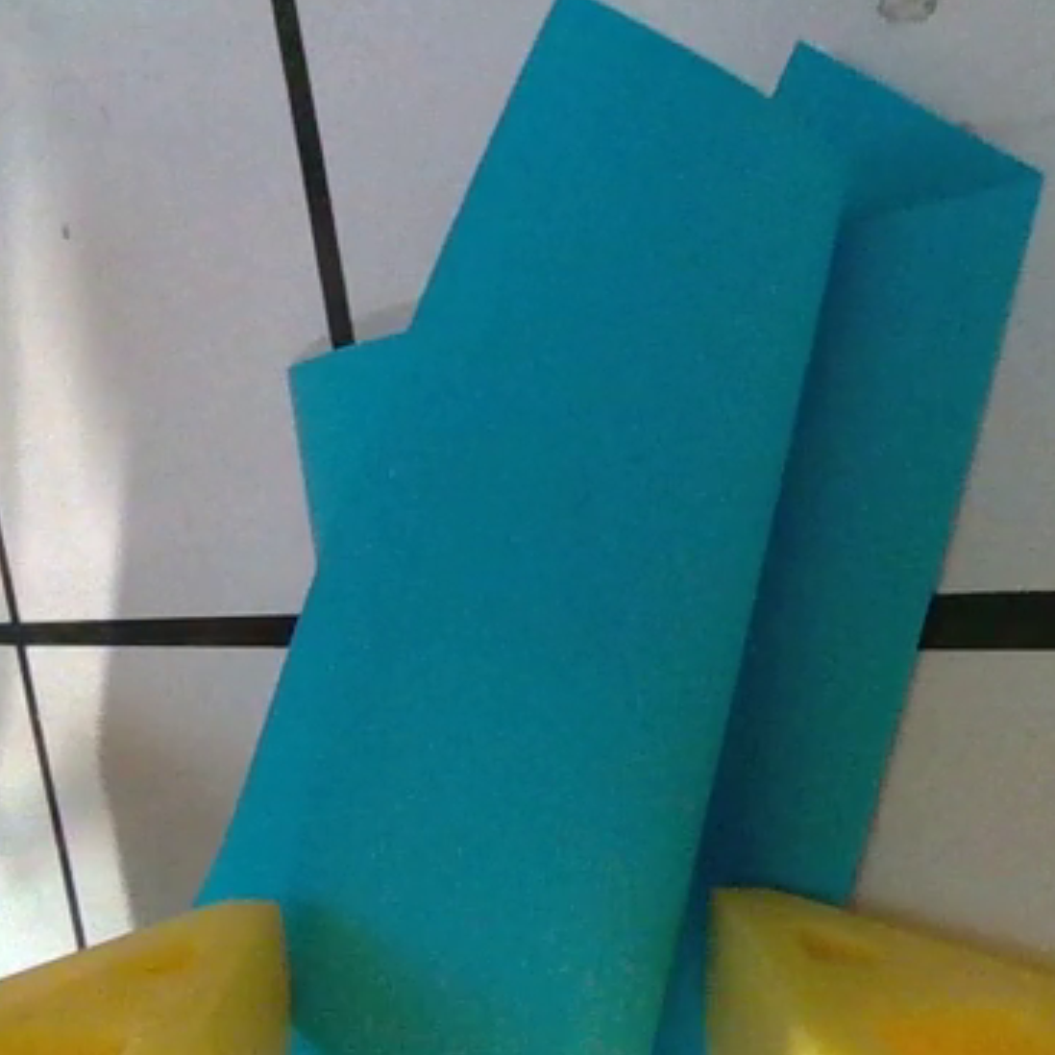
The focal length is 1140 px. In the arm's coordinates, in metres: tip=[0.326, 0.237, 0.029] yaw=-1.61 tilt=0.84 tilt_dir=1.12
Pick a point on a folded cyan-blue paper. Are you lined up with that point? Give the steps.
Folded cyan-blue paper: at (609, 554)
Going straight down, the gripper lands at: (488, 957)
Gap right in the picture: about 0.014 m
Gap up in the picture: about 0.035 m
Picture right, in the arm's axes = (cos(yaw), sin(yaw)) = (cos(-1.61), sin(-1.61)) = (-0.039, -0.999)
Picture up, in the arm's axes = (-sin(yaw), cos(yaw)) = (0.999, -0.039)
Move = gap right * picture right + gap up * picture up = 0.014 * (-0.039, -0.999) + 0.035 * (0.999, -0.039) = (0.034, -0.015) m
Target = tip + move = (0.326, 0.237) + (0.034, -0.015) = (0.360, 0.222) m
Length of the move = sqrt(0.034^2 + (-0.015)^2) = 0.037 m
Lined up (within 0.02 m)? 0.037 >= 0.02, so no
